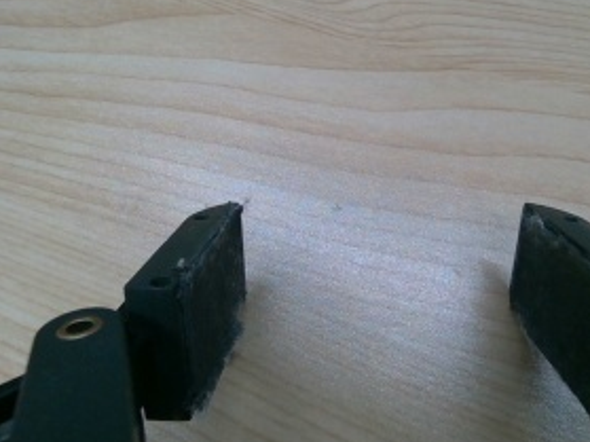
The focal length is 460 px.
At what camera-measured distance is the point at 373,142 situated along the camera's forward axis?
0.125 metres

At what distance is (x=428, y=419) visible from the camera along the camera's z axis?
0.090 m

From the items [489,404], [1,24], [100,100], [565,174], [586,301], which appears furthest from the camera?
[1,24]

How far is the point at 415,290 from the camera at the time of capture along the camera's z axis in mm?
104

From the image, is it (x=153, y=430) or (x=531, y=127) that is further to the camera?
(x=531, y=127)

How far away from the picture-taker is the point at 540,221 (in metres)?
0.079

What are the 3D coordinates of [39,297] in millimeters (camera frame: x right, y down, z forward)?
(-59, 18, 113)

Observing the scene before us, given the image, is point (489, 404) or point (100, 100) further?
point (100, 100)

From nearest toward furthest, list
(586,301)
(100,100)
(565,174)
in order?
(586,301), (565,174), (100,100)

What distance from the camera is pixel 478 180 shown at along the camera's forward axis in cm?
11.6

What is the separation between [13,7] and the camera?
0.553ft

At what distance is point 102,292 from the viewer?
4.39 inches

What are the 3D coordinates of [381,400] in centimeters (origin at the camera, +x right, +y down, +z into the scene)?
(1.8, 3.7, 9.3)

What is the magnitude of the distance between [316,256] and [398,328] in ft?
0.084

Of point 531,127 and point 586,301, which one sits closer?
point 586,301

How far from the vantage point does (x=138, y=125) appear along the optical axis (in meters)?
0.136

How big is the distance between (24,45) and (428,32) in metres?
0.132

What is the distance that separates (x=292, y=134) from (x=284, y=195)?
0.066ft

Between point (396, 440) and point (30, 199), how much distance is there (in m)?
0.108

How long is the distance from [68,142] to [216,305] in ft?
0.274

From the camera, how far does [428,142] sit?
0.124 m

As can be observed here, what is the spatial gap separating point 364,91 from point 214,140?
4.6 cm

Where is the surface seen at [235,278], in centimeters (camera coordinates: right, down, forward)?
(-1.1, 1.1, 8.9)
